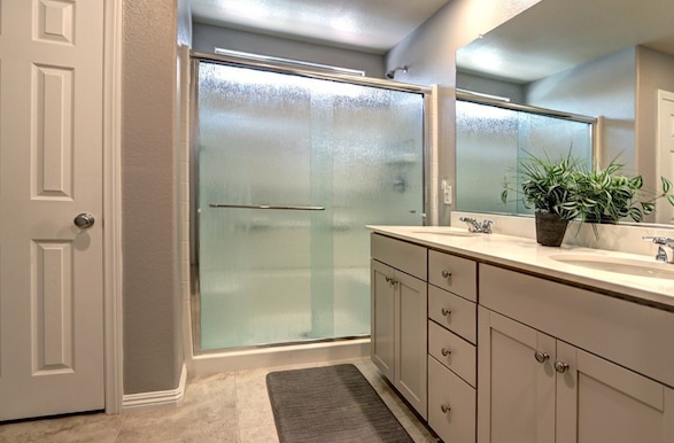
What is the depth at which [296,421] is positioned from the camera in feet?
5.12

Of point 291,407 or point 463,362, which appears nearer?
point 463,362

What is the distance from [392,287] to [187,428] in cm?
110

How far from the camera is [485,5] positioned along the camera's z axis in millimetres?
2013

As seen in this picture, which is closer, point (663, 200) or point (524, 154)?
point (663, 200)

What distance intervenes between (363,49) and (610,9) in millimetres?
2022

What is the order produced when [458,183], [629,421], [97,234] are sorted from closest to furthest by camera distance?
[629,421], [97,234], [458,183]

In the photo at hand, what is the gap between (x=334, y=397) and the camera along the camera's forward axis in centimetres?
177

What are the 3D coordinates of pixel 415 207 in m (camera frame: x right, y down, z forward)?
(0.55, -0.10, 2.49)

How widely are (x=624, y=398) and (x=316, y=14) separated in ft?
8.72

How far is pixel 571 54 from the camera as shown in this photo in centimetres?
153

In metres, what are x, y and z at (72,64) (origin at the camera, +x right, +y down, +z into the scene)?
(-1.16, -0.69, 1.53)

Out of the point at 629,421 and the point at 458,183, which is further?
the point at 458,183

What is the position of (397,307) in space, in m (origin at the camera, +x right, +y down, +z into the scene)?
(0.29, 0.41, 1.69)

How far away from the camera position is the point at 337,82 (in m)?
2.27

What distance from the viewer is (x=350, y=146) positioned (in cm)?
233

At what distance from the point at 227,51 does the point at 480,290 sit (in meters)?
2.62

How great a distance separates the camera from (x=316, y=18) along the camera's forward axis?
8.42 feet

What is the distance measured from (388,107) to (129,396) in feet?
7.31

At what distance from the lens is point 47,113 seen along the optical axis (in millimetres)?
1517

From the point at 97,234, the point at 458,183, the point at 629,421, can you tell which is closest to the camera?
the point at 629,421

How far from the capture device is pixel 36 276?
1523 millimetres

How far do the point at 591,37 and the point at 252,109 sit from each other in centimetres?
168
